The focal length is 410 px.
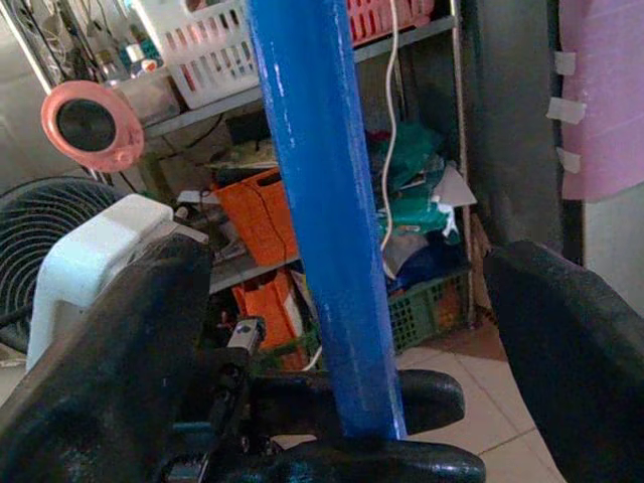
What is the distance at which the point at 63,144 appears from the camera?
0.70 metres

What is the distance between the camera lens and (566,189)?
72.5 centimetres

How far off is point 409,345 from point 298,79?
104.4 centimetres

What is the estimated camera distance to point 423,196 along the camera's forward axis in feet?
2.91

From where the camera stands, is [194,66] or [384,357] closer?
[384,357]

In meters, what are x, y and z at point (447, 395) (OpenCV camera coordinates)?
(0.053, 0.068, 0.170)

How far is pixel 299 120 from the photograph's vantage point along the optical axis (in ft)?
0.27

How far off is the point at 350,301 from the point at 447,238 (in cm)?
79.8

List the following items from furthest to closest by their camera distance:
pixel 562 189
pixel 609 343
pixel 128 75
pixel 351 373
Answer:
pixel 128 75, pixel 562 189, pixel 351 373, pixel 609 343

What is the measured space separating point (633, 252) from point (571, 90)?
364 mm

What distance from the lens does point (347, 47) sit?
0.261 ft

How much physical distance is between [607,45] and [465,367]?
75.3 cm

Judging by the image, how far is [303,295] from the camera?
989mm

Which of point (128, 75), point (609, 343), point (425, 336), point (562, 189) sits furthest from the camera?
point (425, 336)

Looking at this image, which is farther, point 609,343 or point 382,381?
point 382,381

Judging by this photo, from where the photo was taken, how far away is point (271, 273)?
3.136 feet

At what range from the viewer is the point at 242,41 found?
753mm

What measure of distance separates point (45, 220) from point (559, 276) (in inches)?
28.57

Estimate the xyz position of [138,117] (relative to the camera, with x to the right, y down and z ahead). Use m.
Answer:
(-0.351, -0.227, 0.764)

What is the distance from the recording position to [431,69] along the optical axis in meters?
0.95

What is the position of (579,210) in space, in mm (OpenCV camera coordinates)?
(469, -46, 728)

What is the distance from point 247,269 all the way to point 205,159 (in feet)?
1.22

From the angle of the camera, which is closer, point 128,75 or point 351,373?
point 351,373
